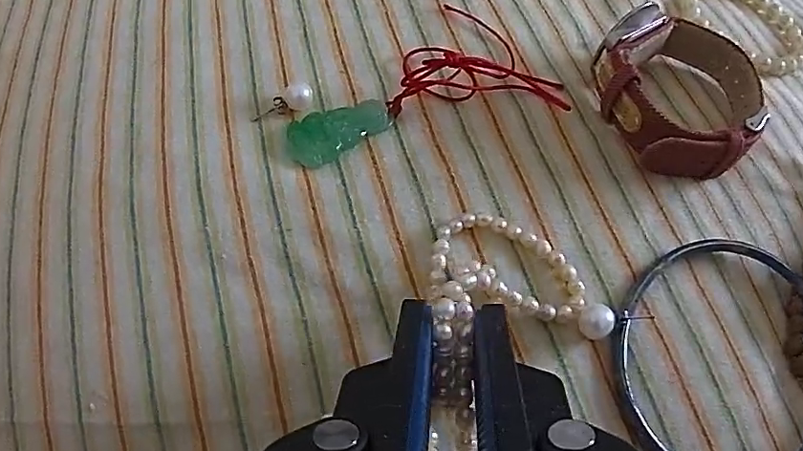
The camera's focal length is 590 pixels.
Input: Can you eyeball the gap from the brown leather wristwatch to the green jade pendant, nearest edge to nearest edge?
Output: 6 cm
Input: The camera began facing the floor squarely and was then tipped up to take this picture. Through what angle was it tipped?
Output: 30 deg
